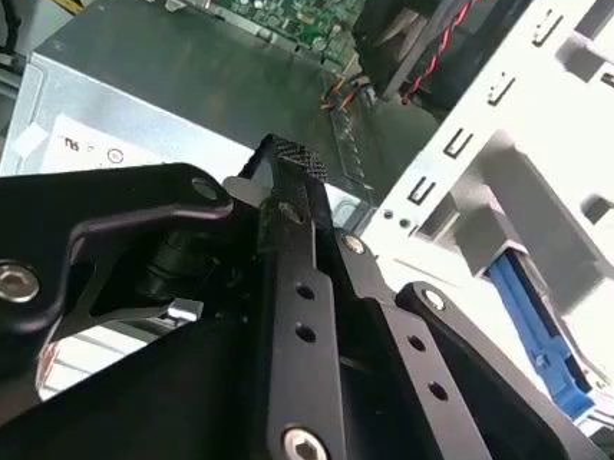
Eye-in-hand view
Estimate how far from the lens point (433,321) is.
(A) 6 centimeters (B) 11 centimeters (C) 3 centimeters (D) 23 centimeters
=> (B) 11 centimeters
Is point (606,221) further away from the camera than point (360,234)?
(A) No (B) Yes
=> (B) Yes
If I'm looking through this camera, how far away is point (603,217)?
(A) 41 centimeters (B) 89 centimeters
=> (A) 41 centimeters
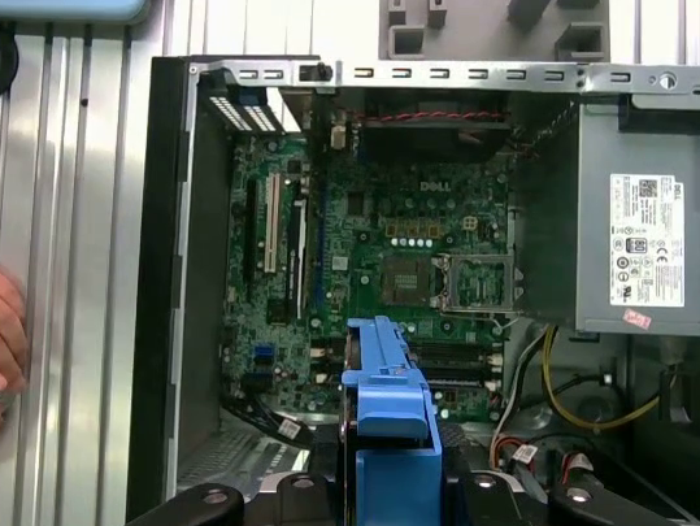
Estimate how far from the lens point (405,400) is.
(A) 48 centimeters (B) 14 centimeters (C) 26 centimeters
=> (B) 14 centimeters
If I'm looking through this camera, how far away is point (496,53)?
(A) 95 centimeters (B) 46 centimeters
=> (B) 46 centimeters
